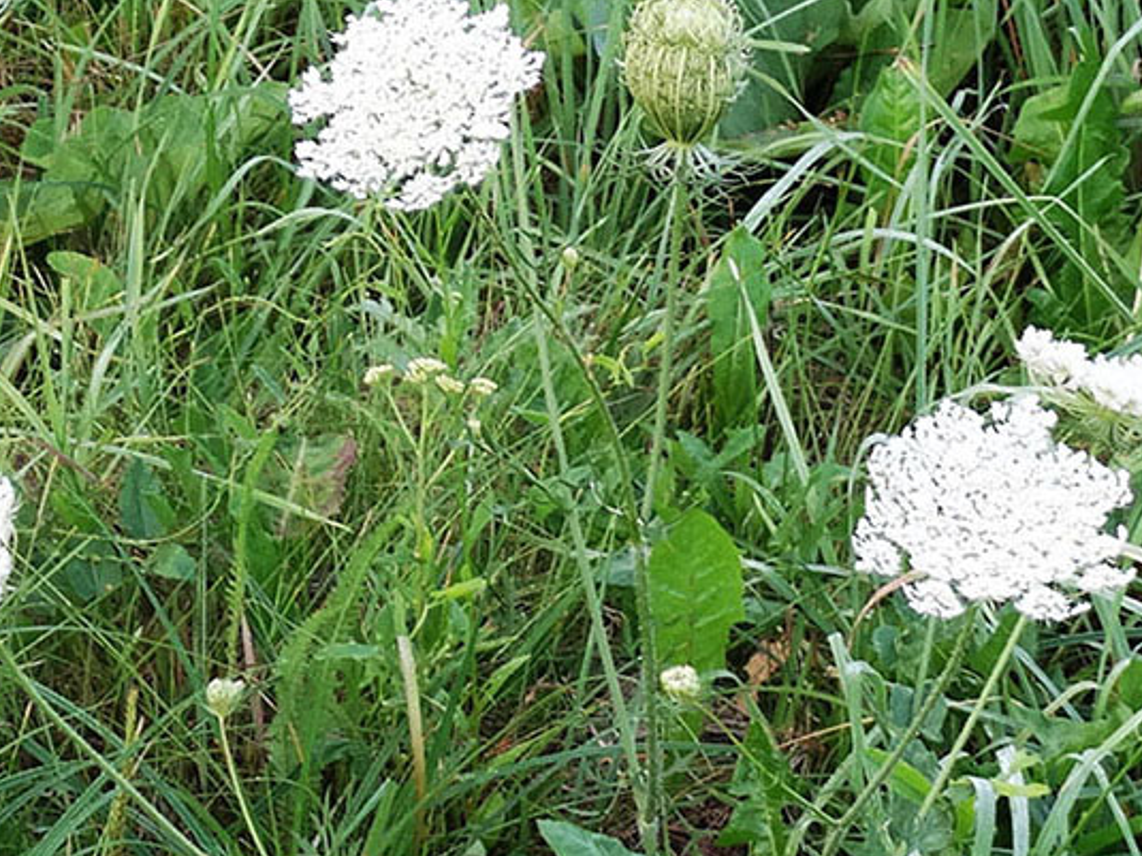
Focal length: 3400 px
the white flower umbel at (991,513) depth (from camera) = 96.0 cm
true width of the serrated leaf at (694,594) = 3.3 cm
the white flower umbel at (991,513) span across = 7.5 cm
camera range to the green seed pod = 95.7 cm
